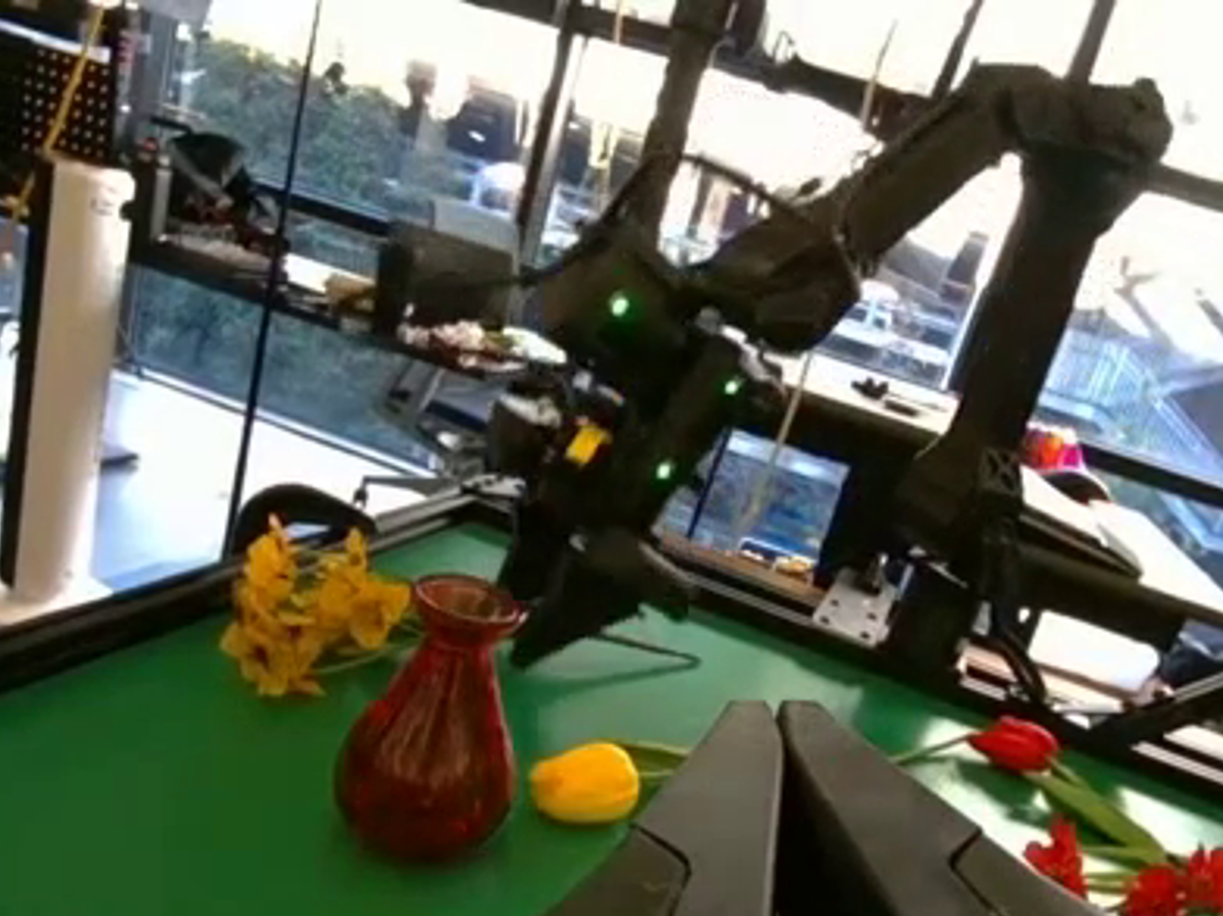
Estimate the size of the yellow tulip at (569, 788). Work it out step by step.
Actual size ~ 4.5 cm
Edge pixels: (532, 796), (636, 775)
Size in the image = sqrt((636 - 532)**2 + (796 - 775)**2) = 106 px
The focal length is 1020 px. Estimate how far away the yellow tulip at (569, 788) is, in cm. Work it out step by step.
Depth = focal length * actual size / size in the image = 1020 * 4.5 / 106 = 43.3 cm
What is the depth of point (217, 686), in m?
0.456
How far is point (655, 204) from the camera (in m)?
0.497
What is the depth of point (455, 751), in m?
0.371
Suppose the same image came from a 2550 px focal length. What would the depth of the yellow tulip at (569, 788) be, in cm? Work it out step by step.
Depth = focal length * actual size / size in the image = 2550 * 4.5 / 106 = 108.3 cm
